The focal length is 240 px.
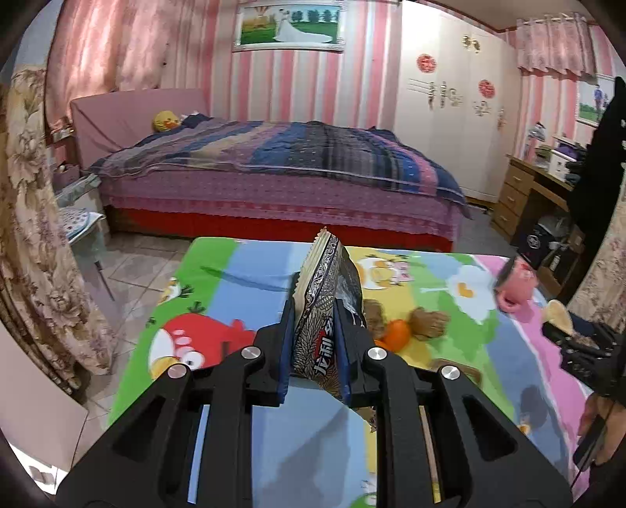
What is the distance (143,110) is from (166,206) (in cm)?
121.3

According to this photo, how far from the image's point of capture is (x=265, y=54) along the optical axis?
6.978 ft

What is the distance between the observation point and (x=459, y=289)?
352 mm

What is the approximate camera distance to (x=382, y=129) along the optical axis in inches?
89.87

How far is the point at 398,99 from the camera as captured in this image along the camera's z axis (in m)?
1.874

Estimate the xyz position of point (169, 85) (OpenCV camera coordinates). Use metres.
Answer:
(-1.514, -1.723, 1.780)

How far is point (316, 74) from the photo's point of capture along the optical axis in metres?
2.269

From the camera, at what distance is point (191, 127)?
188.9 centimetres

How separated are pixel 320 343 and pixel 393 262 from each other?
31.6 centimetres

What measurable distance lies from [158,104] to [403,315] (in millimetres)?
2481

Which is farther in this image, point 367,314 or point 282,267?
point 282,267

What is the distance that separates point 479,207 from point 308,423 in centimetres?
290.9

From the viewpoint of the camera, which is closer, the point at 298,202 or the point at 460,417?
the point at 460,417

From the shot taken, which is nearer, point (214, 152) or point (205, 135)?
point (214, 152)

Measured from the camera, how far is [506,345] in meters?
0.250

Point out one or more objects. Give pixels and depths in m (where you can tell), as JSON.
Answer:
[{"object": "bed", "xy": [274, 176], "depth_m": 0.991}, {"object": "dark patterned snack bag", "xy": [323, 313], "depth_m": 0.104}, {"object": "cartoon-print table", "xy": [219, 313], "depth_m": 0.286}, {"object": "cup", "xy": [560, 317]}]

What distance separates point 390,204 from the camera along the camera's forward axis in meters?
1.015

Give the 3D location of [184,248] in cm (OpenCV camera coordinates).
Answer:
(-70.6, -0.2, 120.4)
